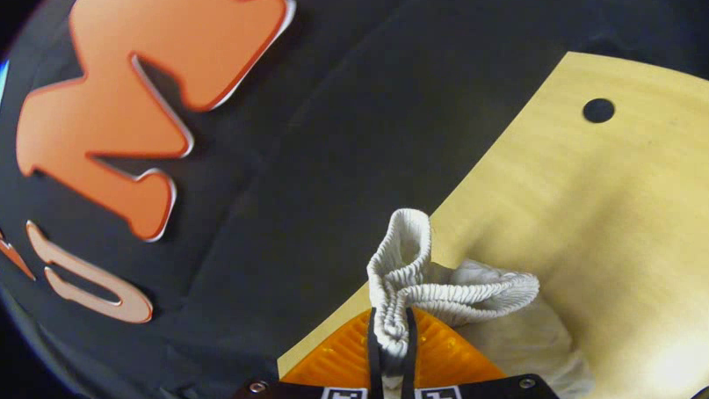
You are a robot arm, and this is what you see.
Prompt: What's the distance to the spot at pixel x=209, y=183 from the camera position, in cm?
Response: That's 30.6cm.

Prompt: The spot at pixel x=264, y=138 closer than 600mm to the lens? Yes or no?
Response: yes

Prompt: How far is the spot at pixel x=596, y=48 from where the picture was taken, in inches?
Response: The depth is 13.9in.

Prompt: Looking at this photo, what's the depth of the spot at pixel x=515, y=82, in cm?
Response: Around 39.9cm.

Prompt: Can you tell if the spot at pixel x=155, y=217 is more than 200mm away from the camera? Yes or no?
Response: yes

